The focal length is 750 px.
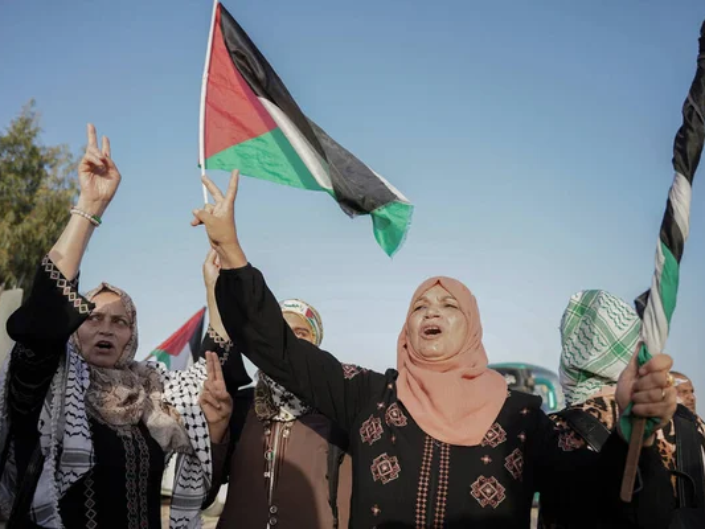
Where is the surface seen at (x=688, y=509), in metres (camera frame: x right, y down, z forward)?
(1.05, 0.77, 2.36)

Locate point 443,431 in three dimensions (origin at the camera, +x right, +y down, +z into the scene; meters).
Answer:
(0.32, 0.59, 2.67)

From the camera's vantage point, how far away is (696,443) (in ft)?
8.44

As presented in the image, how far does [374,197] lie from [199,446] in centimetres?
174

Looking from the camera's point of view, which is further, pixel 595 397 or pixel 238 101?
pixel 238 101

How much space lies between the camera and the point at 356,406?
116 inches

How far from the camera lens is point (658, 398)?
1.96 m

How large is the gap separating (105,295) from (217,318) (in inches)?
23.2

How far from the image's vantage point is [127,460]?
2.93 metres

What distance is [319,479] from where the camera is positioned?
347 cm

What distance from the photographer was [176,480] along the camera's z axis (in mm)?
3391

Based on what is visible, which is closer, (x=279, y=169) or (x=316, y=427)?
(x=316, y=427)

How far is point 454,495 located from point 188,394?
1416 mm

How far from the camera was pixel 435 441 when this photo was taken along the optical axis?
105 inches

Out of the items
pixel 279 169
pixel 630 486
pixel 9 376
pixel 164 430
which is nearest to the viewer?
pixel 630 486

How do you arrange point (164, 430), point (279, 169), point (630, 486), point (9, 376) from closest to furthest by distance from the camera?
point (630, 486)
point (9, 376)
point (164, 430)
point (279, 169)

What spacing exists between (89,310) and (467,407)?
1.37 m

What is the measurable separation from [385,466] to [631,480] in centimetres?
91

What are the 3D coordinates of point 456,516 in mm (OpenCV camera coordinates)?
(352, 851, 2535)

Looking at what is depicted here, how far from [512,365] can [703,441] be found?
17.7 m

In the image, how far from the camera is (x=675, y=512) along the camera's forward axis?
233 centimetres

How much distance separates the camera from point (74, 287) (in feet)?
7.90

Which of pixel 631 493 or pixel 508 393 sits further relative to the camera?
pixel 508 393
